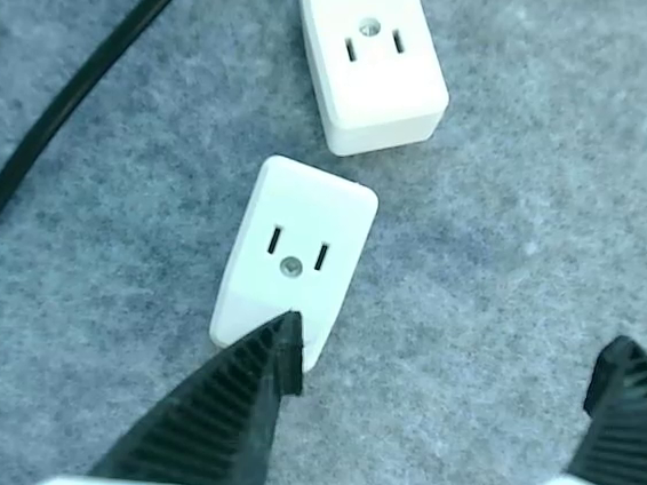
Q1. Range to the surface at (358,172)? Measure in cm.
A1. 15.4 cm

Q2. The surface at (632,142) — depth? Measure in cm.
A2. 16.0 cm

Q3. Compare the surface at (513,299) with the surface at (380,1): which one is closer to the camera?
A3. the surface at (380,1)

